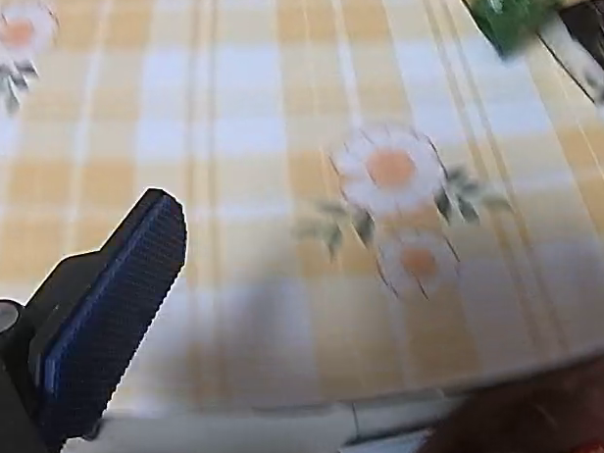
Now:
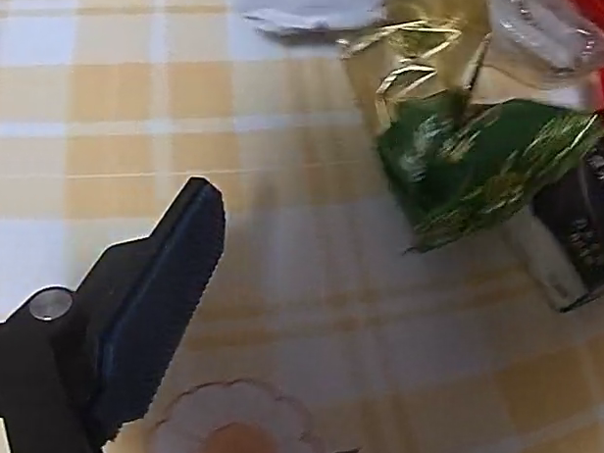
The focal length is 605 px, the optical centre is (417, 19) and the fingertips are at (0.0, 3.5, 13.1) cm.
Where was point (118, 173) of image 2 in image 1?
[311, 24]
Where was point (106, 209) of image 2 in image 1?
[305, 41]
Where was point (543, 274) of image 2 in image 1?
[580, 73]
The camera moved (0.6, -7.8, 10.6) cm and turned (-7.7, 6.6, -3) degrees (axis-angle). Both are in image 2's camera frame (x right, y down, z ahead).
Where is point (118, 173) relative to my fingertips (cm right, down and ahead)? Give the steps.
Match in image 1: (311, 24)
Lens distortion: too large to triangulate
Depth by eye ≈ 14.5 cm
Right of the camera ≈ -8.1 cm
Down from the camera ≈ 4.1 cm
From the fingertips = (right, down, depth) - fingertips = (-8.1, 4.1, 14.5) - (0.0, 3.5, 13.1) = (-8.1, 0.6, 1.4) cm
Between the fingers? no
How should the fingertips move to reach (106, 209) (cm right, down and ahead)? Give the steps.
Match in image 1: (305, 41)
Lens distortion: too large to triangulate
Depth by eye ≈ 13.7 cm
Right of the camera ≈ -8.1 cm
Down from the camera ≈ 4.9 cm
From the fingertips = (right, down, depth) - fingertips = (-8.1, 4.9, 13.7) - (0.0, 3.5, 13.1) = (-8.1, 1.4, 0.6) cm
Between the fingers? no
